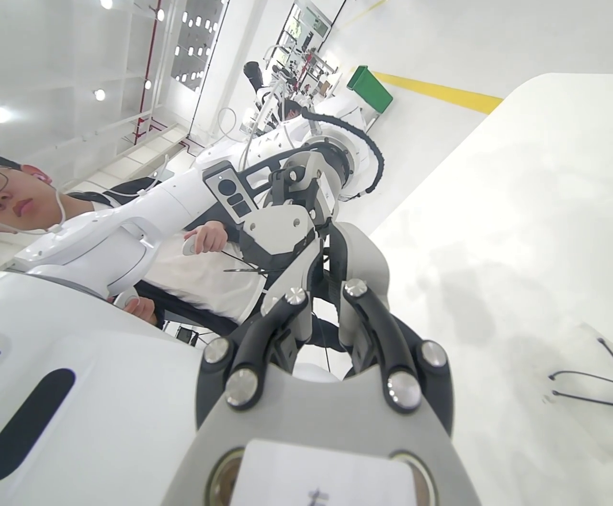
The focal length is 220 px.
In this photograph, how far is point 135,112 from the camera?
6322 mm

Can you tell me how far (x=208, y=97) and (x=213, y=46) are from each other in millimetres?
1305

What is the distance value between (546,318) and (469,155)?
0.370 meters

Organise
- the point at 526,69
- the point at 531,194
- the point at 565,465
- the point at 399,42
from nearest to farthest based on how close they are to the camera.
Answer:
the point at 565,465 → the point at 531,194 → the point at 526,69 → the point at 399,42

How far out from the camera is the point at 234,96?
671.2 centimetres

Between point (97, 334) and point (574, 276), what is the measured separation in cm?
59.3

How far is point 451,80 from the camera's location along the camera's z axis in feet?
5.719

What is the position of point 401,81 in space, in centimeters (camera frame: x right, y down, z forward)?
(89.2, -180.2, 248.1)

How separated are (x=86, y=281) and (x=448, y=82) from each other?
241.4 centimetres

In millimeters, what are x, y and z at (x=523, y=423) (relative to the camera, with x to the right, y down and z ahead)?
(253, 238, 271)

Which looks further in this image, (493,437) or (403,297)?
(403,297)

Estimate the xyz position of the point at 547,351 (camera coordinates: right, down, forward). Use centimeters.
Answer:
(29.2, 15.0, 28.0)

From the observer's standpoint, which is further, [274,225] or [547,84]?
[547,84]

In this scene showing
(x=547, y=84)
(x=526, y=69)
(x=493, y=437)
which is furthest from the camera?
(x=526, y=69)

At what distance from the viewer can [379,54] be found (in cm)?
349.8

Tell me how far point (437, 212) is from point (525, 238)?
0.178 meters

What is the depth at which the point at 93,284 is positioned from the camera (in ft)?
1.081

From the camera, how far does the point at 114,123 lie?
226.72 inches

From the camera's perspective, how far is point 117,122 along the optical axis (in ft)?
19.093

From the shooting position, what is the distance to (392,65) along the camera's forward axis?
2.883 meters

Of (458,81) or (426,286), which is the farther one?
(458,81)

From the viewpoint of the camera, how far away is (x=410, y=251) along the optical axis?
0.525 metres

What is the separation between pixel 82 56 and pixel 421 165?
7414 millimetres
